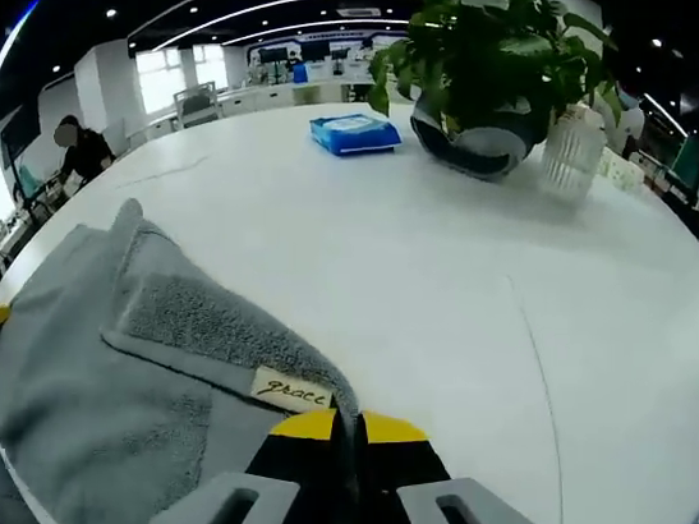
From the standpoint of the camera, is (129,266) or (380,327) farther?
(129,266)

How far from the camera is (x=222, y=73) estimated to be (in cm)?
445.4

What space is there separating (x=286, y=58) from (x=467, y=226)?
587.2cm

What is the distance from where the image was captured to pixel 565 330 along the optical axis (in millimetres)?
138

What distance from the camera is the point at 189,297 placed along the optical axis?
0.504 ft

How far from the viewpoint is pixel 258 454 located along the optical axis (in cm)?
6.4

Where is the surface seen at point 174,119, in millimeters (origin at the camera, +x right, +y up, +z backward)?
(-1805, 1548, -2104)

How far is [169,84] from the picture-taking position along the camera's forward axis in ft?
11.979

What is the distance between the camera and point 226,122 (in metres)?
0.809

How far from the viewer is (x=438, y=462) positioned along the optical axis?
0.206 feet

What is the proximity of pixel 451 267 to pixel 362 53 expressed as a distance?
18.780 ft

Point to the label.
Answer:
(293,393)

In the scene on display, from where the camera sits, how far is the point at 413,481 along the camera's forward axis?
5.5 centimetres

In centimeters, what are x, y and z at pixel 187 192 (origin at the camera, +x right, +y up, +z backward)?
(-23.4, 10.7, -33.4)

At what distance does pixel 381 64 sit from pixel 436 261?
399 mm

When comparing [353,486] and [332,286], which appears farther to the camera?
[332,286]

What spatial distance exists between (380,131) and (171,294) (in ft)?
1.148

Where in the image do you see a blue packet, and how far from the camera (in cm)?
(355, 134), 36.4 cm

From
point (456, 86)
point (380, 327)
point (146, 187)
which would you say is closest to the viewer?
point (380, 327)
